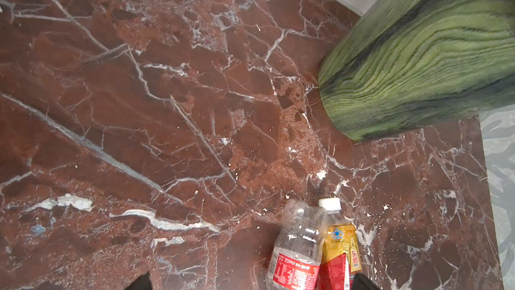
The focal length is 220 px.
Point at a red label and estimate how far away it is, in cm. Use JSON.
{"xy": [295, 274], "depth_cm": 26.0}
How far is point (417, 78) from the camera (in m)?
0.264
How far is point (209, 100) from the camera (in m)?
0.318
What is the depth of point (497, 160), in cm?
62.7
